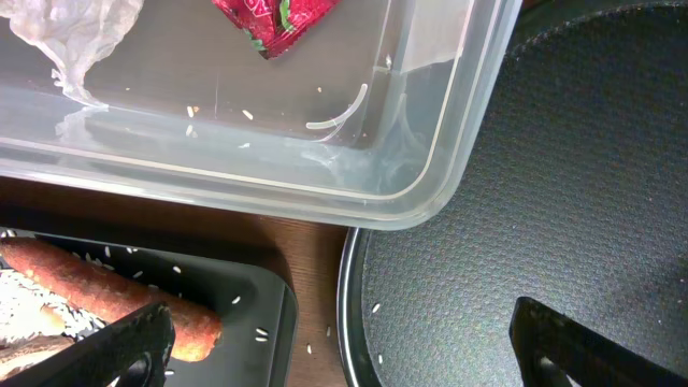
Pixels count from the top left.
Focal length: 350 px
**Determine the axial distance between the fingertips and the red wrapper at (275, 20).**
The approach-axis offset between the TCP and the red wrapper at (275, 20) is 114 mm.

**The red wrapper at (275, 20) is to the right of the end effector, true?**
No.

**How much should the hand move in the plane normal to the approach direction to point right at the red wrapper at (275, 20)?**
The alignment correction needed for the red wrapper at (275, 20) in the end effector's frame is 32 mm left and 73 mm up.

